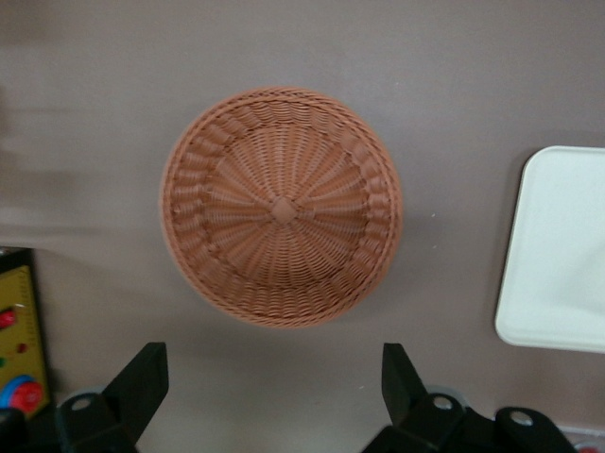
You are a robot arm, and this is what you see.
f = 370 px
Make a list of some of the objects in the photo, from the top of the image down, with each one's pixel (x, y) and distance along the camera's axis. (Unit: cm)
round wicker basket: [281, 207], 48.0 cm
white plastic tray: [552, 295], 48.7 cm
yellow control box: [24, 385], 53.1 cm

